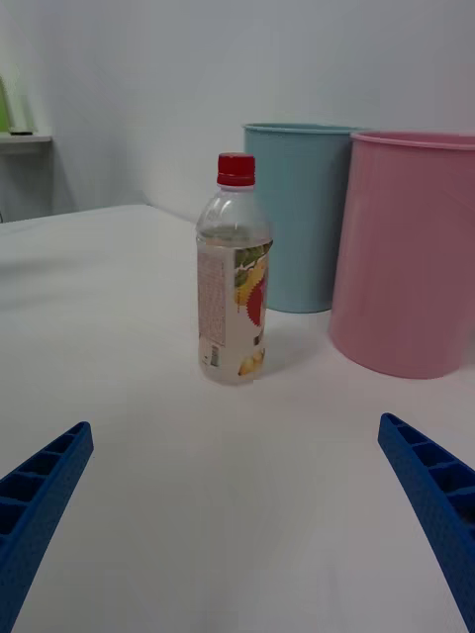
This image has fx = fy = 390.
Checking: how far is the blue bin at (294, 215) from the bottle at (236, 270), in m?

approximately 0.163 m

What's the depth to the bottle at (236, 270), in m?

approximately 0.326 m

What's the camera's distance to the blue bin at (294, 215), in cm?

approximately 45.1 cm

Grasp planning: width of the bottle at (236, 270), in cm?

approximately 6.2 cm

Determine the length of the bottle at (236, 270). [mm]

approximately 207 mm

